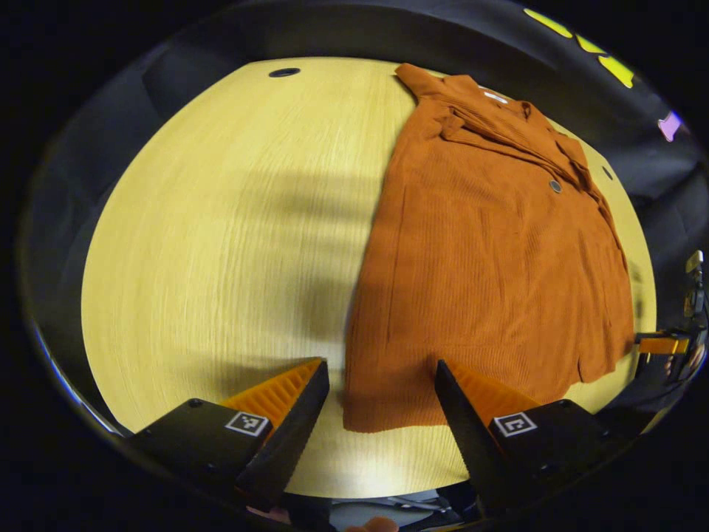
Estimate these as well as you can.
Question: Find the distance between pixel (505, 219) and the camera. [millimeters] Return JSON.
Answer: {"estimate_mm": 205}

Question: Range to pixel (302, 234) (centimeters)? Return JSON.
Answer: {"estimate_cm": 19.5}

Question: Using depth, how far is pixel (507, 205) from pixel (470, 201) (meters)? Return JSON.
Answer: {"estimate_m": 0.054}

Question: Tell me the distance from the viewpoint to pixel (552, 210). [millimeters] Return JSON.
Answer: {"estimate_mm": 221}

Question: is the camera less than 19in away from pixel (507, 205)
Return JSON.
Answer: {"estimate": true}

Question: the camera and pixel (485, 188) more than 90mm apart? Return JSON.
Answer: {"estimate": true}

